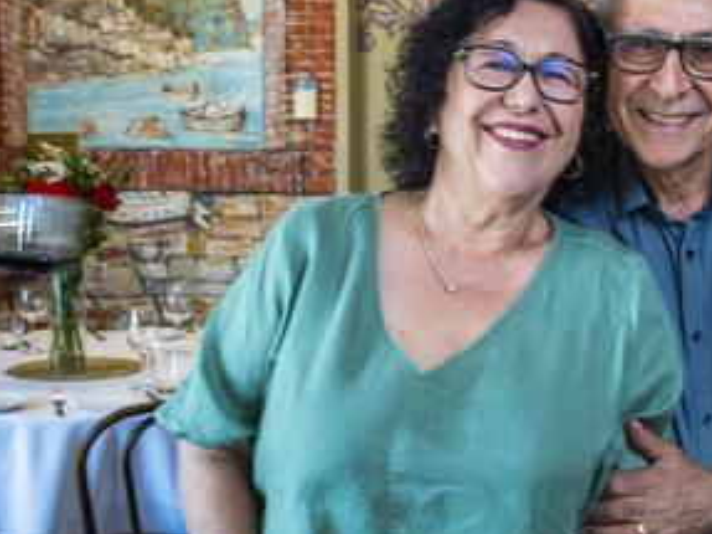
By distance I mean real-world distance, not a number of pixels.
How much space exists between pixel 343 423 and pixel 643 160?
1.85 feet

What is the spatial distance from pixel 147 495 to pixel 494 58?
222cm

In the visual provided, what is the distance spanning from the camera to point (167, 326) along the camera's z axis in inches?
199

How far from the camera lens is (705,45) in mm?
1509

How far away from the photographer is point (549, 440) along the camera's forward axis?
4.18 ft

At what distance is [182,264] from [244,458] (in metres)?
4.43

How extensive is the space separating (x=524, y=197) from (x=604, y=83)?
22cm

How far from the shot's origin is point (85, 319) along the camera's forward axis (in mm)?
5777

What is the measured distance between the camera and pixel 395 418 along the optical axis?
1.28 metres

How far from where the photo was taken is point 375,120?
5.65 meters

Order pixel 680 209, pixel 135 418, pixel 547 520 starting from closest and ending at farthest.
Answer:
pixel 547 520 → pixel 680 209 → pixel 135 418

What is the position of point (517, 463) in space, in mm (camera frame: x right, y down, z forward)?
(172, 209, 1263)

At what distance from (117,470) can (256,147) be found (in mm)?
2627

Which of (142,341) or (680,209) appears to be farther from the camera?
(142,341)

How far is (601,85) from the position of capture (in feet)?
4.89

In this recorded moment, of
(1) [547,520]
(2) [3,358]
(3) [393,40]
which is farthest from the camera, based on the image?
(3) [393,40]

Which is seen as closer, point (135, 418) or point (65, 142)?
point (135, 418)

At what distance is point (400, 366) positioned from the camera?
4.28 feet

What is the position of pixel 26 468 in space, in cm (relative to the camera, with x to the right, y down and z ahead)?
(-85, 52, 310)

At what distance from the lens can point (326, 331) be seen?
4.33ft

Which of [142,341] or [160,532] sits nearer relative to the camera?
[160,532]

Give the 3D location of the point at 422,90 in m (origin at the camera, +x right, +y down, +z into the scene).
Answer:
(0.08, -0.22, 1.48)

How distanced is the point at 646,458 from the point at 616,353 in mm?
152
